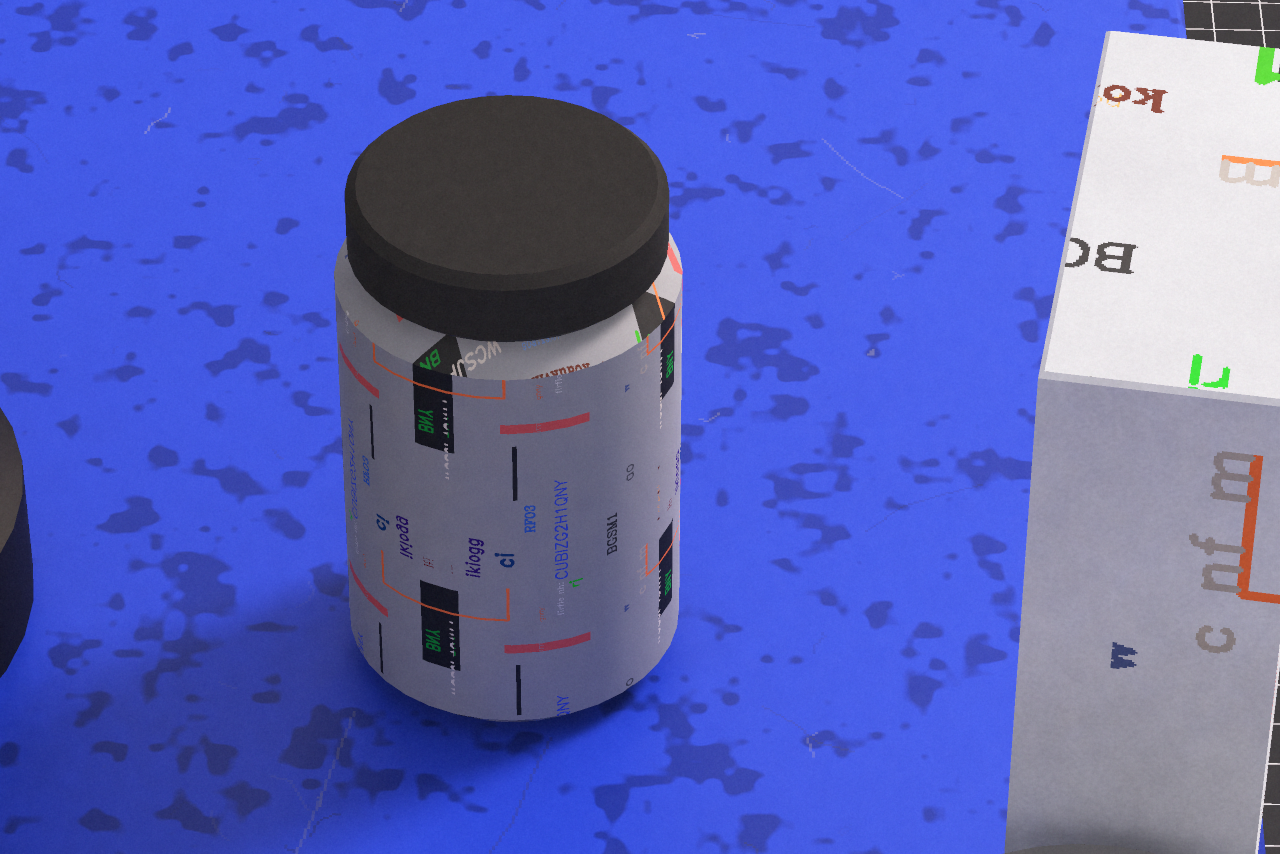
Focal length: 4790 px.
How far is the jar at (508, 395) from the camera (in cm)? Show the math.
Real size ≈ 11.8 cm
Edge pixels: (508, 95), (508, 721)
Apparent size = 721 − 95 = 626 px
Distance from the camera = focal length × real size / apparent size = 4790 × 11.8 / 626 = 90.3 cm
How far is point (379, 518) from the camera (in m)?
0.882
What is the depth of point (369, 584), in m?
0.897
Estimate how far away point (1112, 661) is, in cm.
72.1
